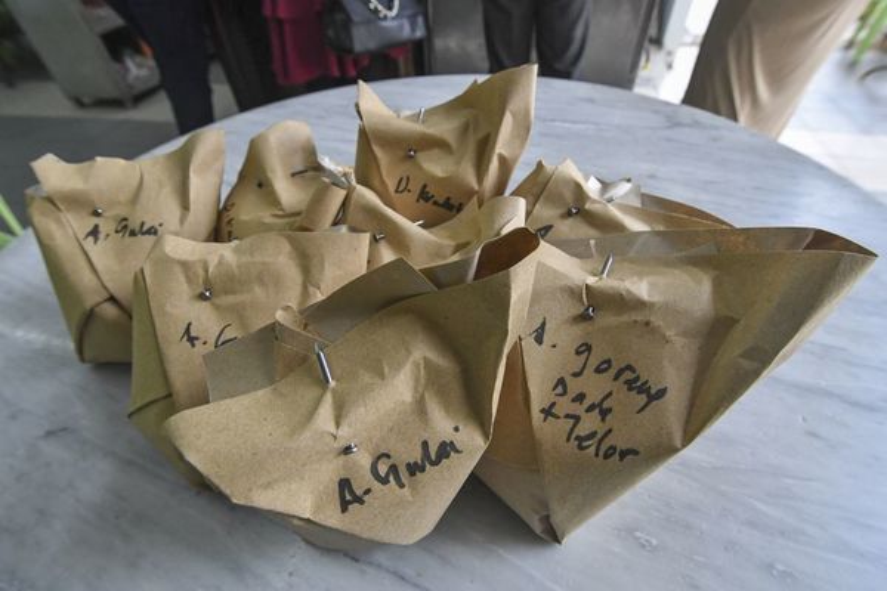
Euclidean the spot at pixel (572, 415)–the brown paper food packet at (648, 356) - 5 cm.
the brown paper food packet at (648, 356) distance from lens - 30 cm.
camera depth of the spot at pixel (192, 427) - 29 cm.
